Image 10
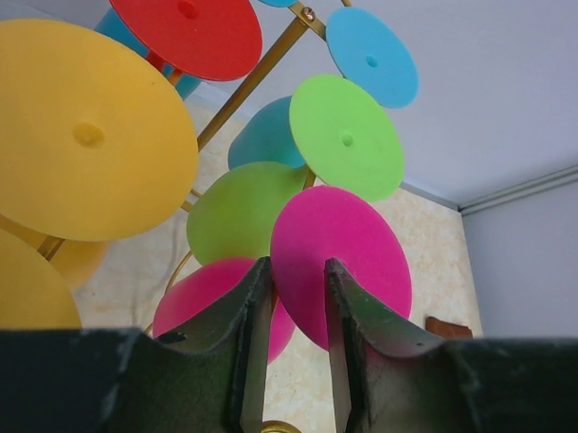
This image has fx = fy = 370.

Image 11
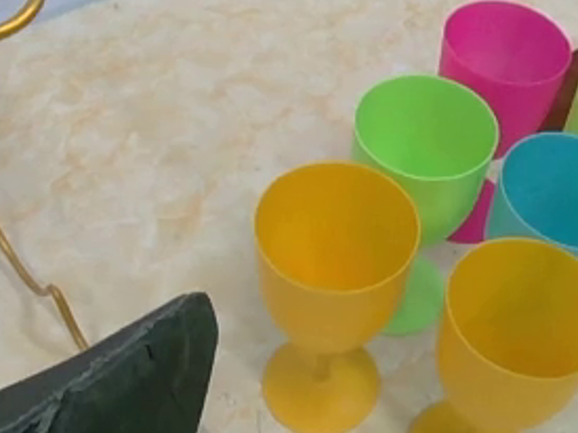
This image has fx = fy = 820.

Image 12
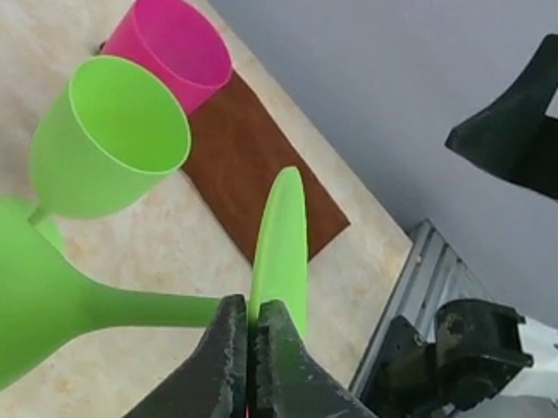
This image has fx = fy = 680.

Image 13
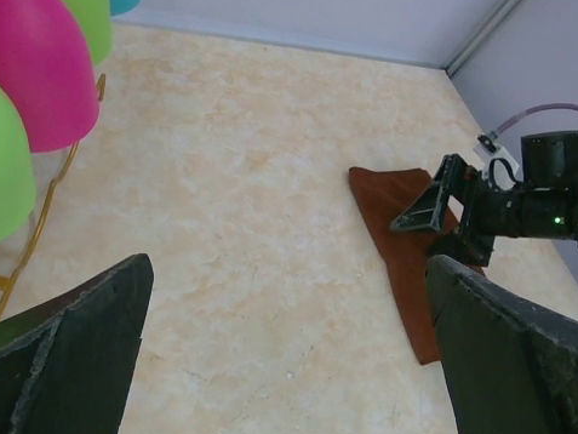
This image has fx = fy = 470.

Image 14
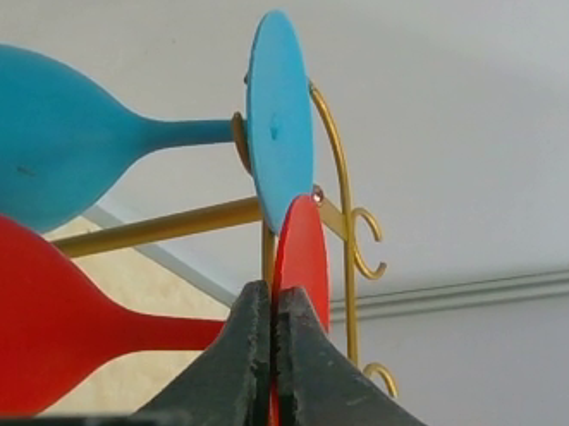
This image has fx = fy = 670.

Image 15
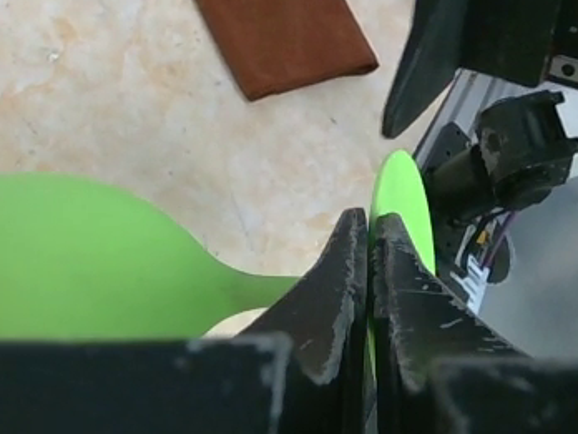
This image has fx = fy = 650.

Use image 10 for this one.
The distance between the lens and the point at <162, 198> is 13cm.
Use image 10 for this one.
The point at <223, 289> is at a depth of 21cm.
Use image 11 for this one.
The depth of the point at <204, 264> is 59cm.
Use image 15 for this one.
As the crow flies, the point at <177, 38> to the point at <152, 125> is 9cm.
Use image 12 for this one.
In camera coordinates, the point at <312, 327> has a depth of 67cm.
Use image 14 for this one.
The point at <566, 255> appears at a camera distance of 93cm.
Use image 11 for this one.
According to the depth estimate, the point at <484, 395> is 38cm from the camera.
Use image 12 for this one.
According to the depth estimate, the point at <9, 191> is 51cm from the camera.
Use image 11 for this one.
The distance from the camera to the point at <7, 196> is 63cm.
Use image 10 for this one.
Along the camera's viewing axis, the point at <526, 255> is 90cm out.
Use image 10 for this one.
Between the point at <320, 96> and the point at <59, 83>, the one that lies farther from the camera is the point at <320, 96>.
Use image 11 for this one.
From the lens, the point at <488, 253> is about 41cm away.
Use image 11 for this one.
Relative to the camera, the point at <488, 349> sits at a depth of 45cm.
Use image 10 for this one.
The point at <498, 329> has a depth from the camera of 91cm.
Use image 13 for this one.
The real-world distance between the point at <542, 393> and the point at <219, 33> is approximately 78cm.
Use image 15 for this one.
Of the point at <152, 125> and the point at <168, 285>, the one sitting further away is the point at <152, 125>.
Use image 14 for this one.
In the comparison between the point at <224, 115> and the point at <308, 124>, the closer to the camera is the point at <308, 124>.
